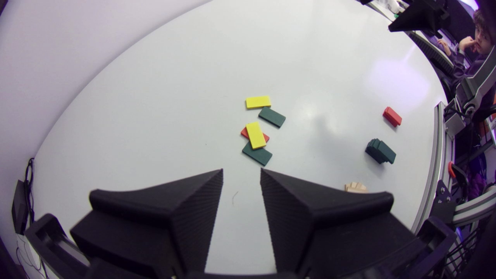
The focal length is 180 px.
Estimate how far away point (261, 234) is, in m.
0.21
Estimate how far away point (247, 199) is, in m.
0.23
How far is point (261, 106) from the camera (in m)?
0.30
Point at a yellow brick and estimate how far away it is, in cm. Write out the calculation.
Pixel: (255, 135)
Edges: (252, 122), (259, 147)
Span in the image = √((259 - 252)² + (147 - 122)²) = 26 px
Physical span ≈ 4.1 cm
Distance from the camera = focal length · physical span / span in the image = 180 · 4.1 / 26 = 28.4 cm
